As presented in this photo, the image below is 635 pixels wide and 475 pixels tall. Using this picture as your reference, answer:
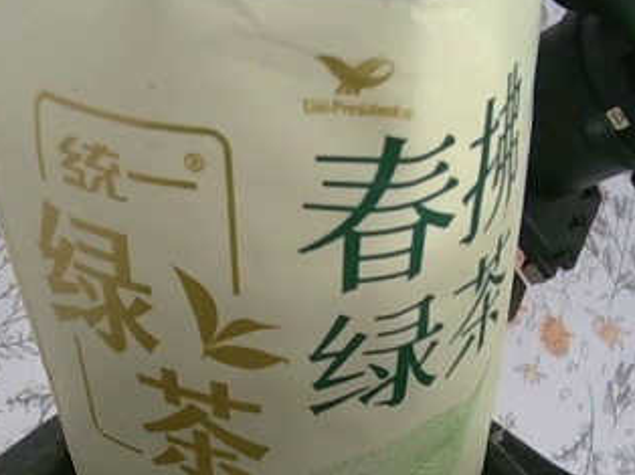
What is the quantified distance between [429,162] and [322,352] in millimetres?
23

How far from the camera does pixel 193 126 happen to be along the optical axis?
7.1 cm

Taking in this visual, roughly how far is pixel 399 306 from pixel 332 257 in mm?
10

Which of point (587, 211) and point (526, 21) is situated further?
point (587, 211)

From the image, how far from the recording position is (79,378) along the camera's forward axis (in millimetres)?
93

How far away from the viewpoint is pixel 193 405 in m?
0.088

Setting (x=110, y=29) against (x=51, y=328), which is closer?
(x=110, y=29)

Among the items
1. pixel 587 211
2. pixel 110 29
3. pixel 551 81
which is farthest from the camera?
pixel 587 211

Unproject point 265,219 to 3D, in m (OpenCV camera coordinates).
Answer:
(-0.005, -0.002, 0.075)

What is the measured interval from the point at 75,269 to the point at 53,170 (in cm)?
1.1

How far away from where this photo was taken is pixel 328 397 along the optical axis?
0.285 feet

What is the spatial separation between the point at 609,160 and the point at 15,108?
23.5 centimetres

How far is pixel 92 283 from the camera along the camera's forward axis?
8.2 cm

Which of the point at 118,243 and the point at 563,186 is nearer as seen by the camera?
the point at 118,243

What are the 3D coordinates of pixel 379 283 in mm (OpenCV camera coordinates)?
(6, 5, 81)

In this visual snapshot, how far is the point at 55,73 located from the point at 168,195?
0.015 m

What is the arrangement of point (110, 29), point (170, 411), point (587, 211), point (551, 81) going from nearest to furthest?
1. point (110, 29)
2. point (170, 411)
3. point (551, 81)
4. point (587, 211)

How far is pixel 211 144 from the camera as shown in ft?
0.236

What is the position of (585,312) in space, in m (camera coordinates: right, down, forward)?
(0.150, 0.043, 0.452)

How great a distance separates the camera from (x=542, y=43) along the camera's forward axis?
0.283 metres

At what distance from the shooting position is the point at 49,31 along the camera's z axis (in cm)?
7.0

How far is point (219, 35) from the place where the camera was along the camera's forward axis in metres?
0.067

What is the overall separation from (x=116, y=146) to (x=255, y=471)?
4.2cm
